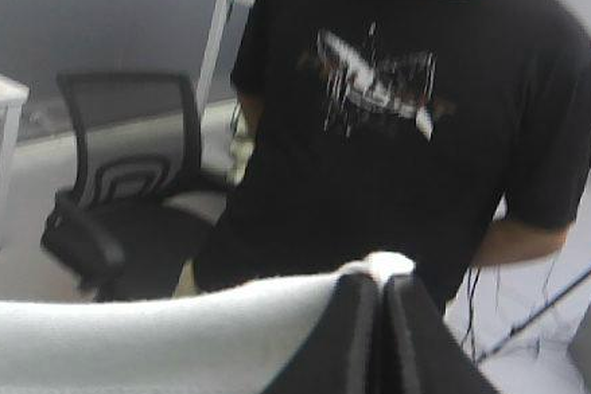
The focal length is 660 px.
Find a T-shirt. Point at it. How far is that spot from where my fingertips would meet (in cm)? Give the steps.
Where the fingertips would meet: at (378, 321), depth ≈ 12.2 cm
T-shirt: at (419, 104), depth ≈ 73.0 cm
Ahead = object depth − fingertip depth = 73.0 − 12.2 = 60.8 cm
Right of the fingertips ≈ 5.1 cm
Down from the fingertips ≈ -7.9 cm
Straight-line distance = √(ahead² + right² + down²) = √(60.8² + 5.1² + (-7.9)²) = 61.5 cm
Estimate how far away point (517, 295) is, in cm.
288.0
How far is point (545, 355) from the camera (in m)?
2.560
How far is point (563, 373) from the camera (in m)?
2.481
